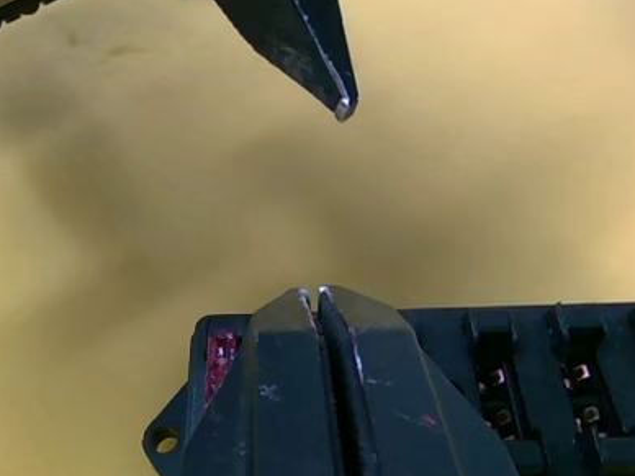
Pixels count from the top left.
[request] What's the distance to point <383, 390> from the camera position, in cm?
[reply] 7 centimeters
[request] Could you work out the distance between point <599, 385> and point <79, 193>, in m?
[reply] 0.13 meters
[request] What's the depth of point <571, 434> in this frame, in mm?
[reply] 118 millimeters
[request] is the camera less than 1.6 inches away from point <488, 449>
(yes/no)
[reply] no
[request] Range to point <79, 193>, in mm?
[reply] 171 millimeters
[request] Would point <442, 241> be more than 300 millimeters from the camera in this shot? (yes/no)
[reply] no
